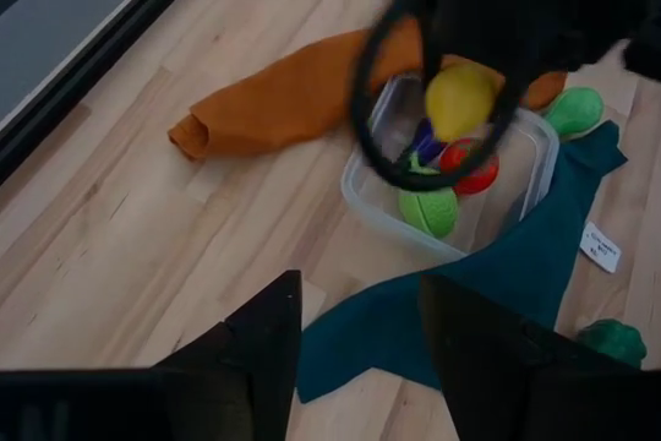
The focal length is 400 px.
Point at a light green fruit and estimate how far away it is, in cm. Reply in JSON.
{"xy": [427, 208], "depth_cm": 35.4}
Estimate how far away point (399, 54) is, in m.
0.365
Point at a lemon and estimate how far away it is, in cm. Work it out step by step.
Location: (460, 91)
Endpoints: (427, 112), (492, 88)
Span in the image = √((492 - 427)² + (112 - 88)²) = 69 px
Actual span ≈ 4.4 cm
Distance from the camera = focal length · actual span / span in the image = 400 · 4.4 / 69 = 25.5 cm
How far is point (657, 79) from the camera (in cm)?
18.8
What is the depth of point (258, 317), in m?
0.076
